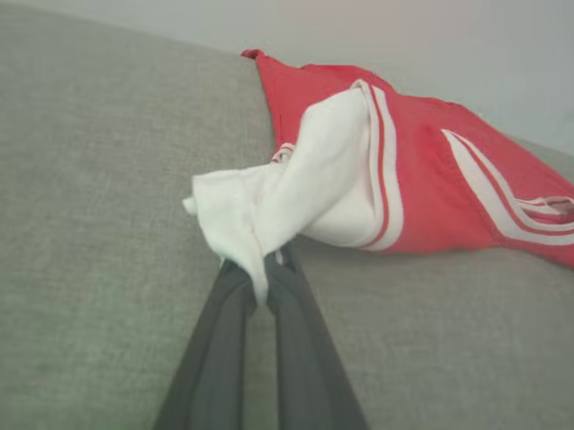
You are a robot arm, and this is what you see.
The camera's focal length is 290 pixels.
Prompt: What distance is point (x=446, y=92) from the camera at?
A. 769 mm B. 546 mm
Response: B

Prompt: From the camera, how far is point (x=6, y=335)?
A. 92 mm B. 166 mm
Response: A

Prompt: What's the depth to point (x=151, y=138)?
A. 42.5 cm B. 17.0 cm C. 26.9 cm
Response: B

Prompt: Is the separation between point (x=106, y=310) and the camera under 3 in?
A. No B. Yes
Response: A

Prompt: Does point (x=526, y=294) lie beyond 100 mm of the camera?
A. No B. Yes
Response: B

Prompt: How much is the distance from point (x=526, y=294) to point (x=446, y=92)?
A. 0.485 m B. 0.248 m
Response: A

